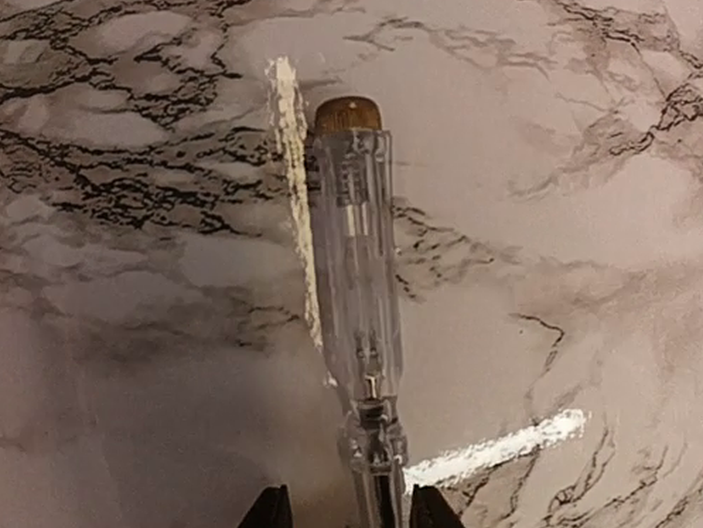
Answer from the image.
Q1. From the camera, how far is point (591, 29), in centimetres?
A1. 11.5 centimetres

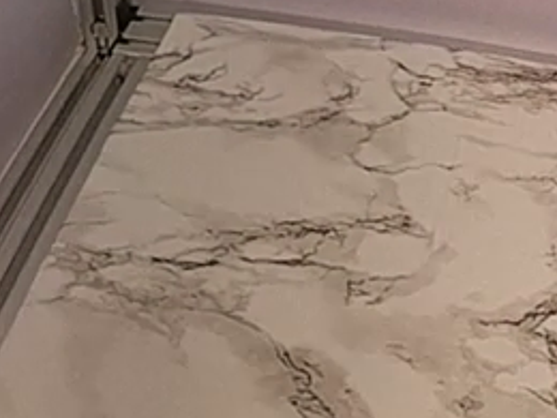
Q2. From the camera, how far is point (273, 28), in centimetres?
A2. 46.5 centimetres

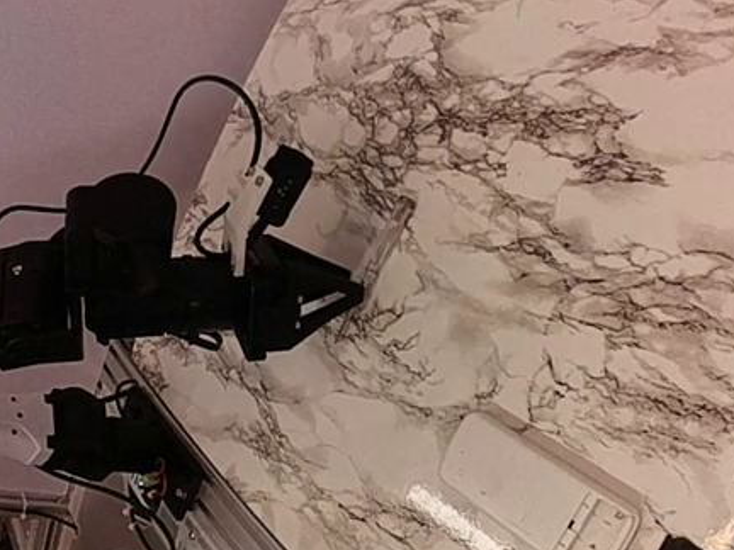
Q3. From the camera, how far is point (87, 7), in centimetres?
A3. 61.3 centimetres

